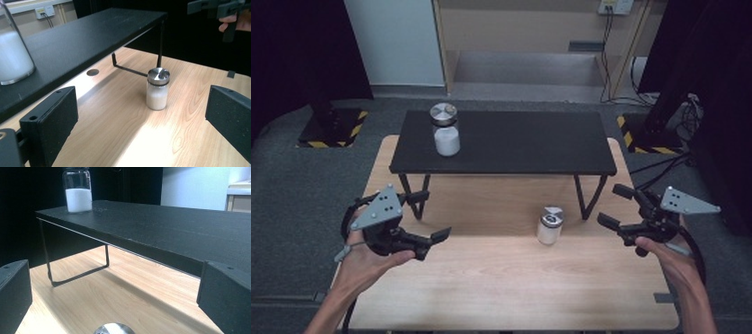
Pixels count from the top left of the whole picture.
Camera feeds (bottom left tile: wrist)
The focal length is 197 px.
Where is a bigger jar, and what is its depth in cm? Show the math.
Position in the image: (77, 185)
Opposite edges: (64, 185), (90, 183)
Apparent span = √((90 − 64)² + (185 − 183)²) = 26 px
Actual span ≈ 6.4 cm
Depth = focal length × actual span / apparent span = 197 × 6.4 / 26 = 48.5 cm
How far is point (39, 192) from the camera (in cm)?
113.6
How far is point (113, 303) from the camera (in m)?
0.547
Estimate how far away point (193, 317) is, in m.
0.472
